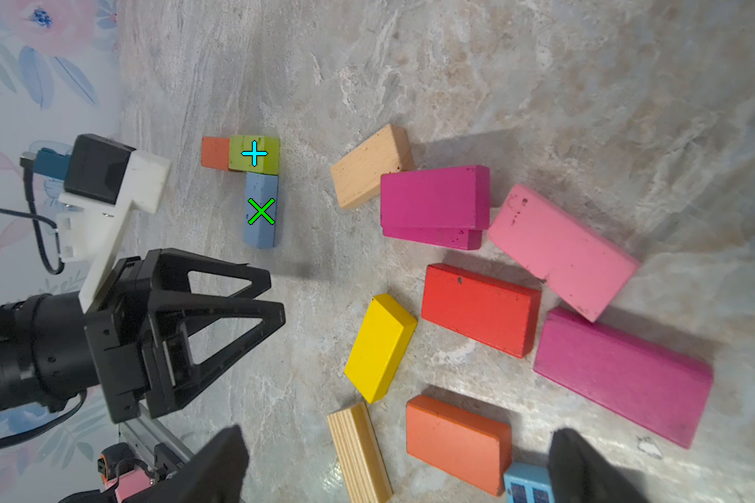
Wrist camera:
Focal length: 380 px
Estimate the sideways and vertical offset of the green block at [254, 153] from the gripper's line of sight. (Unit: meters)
0.13 meters left and 0.00 meters up.
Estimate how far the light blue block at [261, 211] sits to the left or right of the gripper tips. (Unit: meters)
0.13 meters left.
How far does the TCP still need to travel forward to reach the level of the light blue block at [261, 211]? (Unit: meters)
0.23 meters.
